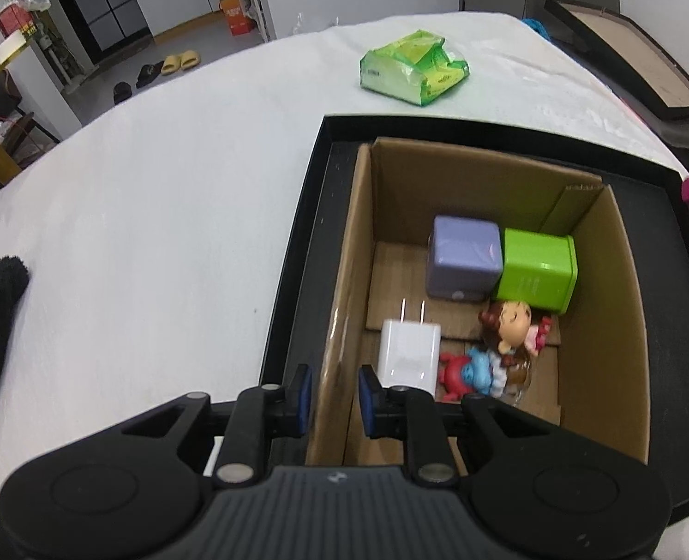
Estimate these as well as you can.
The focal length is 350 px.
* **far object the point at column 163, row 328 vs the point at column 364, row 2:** the point at column 364, row 2
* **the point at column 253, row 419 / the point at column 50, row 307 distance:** 35.7cm
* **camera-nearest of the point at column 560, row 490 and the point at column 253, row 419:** the point at column 560, row 490
